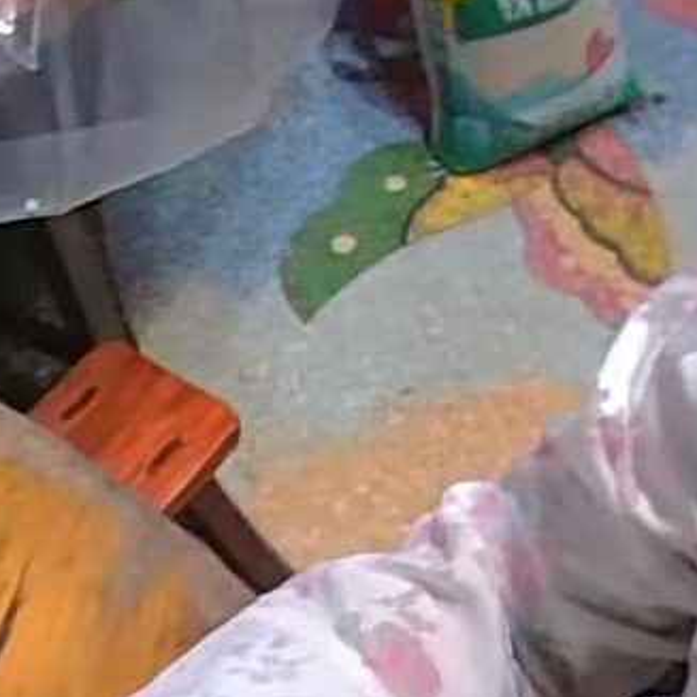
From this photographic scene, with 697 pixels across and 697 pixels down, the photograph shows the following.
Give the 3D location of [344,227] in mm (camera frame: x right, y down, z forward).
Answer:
(-5, -150, 1577)

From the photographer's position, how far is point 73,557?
1.566ft

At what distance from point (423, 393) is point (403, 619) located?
1.04 m

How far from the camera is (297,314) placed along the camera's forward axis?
1513 millimetres

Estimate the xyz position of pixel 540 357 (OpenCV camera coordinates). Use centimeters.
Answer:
(21.6, 0.9, 144.2)

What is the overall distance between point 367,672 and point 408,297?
116.1 centimetres

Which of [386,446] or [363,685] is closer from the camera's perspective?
[363,685]

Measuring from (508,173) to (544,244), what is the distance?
0.387 feet

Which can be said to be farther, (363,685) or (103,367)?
(103,367)

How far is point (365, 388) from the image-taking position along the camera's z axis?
1.45 metres

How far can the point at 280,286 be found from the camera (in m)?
1.53

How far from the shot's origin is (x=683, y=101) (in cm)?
167.8

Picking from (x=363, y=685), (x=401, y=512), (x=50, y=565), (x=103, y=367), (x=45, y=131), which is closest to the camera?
(x=363, y=685)

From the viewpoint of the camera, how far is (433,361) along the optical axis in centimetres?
146.9

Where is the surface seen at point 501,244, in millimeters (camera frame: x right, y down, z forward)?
(189, -128, 1571)

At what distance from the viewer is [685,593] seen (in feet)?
1.19

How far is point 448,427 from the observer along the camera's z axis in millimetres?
1406

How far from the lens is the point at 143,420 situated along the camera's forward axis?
1.09 meters

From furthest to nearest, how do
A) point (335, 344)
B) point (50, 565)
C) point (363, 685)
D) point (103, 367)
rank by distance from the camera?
point (335, 344), point (103, 367), point (50, 565), point (363, 685)

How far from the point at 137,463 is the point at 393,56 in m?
0.85

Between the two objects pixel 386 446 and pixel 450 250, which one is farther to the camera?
pixel 450 250

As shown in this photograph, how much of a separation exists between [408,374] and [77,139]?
757 mm

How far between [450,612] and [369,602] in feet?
0.09
